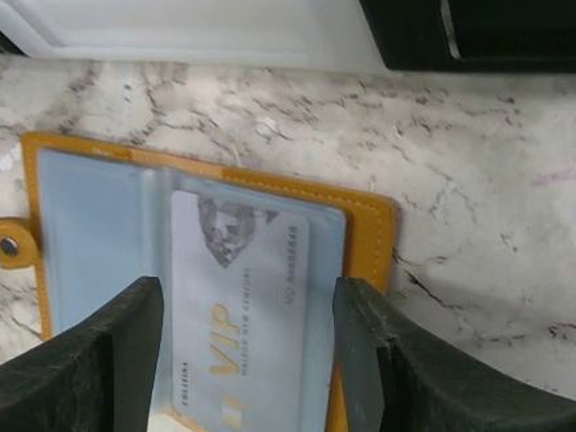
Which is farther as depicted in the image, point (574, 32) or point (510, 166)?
point (510, 166)

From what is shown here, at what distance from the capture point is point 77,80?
21.9 centimetres

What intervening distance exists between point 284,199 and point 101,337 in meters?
0.084

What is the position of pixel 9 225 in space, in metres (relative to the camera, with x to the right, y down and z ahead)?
(-0.111, 0.004, 0.225)

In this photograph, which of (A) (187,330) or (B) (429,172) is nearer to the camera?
(B) (429,172)

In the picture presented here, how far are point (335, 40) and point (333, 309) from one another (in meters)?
0.083

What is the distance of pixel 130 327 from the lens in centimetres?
10.9

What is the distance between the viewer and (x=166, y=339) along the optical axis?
0.694 ft

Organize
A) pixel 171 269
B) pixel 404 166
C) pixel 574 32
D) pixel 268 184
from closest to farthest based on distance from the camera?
pixel 574 32 < pixel 404 166 < pixel 268 184 < pixel 171 269

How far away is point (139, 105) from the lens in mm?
204

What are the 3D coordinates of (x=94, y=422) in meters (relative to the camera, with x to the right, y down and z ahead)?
(-0.030, 0.032, 0.087)

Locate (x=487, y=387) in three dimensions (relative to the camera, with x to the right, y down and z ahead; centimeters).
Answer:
(2.7, 2.3, 7.7)

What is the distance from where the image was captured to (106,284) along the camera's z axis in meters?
0.218

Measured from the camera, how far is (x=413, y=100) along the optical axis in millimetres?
152

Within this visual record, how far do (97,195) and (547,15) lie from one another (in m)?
0.161

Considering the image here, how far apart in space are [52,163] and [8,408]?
0.168 metres

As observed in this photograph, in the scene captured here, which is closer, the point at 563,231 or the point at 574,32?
the point at 574,32

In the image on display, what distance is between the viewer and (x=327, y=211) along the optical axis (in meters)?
0.165

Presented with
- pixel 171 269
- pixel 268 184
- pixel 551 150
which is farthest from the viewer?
pixel 171 269

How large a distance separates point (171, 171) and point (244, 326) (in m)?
0.058

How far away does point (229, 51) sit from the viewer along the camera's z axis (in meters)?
0.138

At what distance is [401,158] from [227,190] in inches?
2.24

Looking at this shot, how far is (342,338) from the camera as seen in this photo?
0.135 metres
